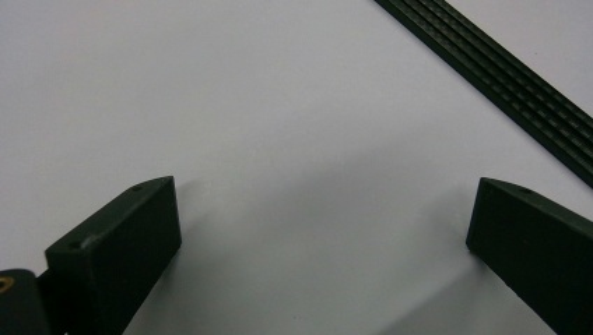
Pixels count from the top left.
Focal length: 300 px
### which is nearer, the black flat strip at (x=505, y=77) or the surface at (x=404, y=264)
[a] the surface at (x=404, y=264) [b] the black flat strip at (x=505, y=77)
a

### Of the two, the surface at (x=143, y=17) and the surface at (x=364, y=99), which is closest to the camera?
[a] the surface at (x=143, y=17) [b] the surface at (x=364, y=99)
b

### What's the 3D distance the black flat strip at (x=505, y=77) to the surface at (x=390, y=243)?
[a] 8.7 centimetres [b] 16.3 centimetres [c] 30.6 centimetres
a

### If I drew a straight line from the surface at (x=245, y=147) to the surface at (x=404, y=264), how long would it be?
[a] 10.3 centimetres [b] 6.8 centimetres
b

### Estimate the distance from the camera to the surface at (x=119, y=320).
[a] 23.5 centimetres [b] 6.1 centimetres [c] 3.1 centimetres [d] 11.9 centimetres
b

